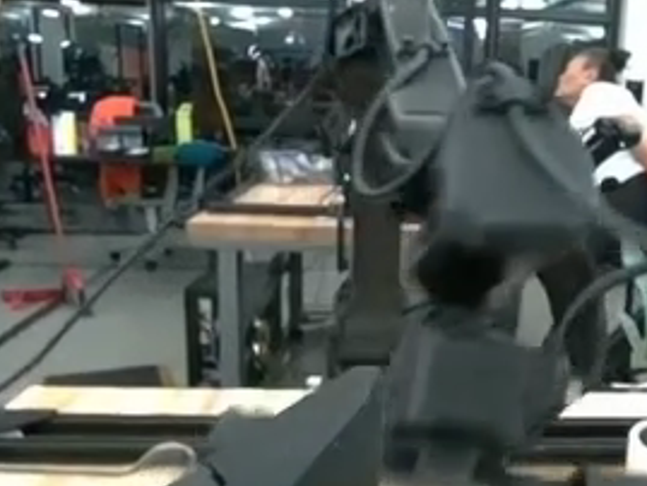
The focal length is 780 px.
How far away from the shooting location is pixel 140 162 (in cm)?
456.7

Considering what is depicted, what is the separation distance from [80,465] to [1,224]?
4753mm

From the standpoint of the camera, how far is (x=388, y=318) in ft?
2.317

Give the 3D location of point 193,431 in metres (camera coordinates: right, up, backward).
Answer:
(-0.130, -0.196, -0.837)

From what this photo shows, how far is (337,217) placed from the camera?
2089 millimetres

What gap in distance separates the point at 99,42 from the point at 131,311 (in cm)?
168.5

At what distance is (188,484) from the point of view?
7.4 cm

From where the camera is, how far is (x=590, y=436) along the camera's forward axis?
2.578 feet

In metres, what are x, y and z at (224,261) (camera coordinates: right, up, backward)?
(-0.252, -0.050, -2.175)

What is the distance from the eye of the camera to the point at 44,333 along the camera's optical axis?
390.2 centimetres

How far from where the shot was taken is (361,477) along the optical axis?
0.092m

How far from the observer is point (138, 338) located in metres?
3.730

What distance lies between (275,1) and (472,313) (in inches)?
186.99

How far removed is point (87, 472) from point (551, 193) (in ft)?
1.957

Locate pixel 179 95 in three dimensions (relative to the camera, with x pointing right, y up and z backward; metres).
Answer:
(-0.823, 0.871, -4.888)

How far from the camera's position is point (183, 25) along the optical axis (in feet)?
15.925
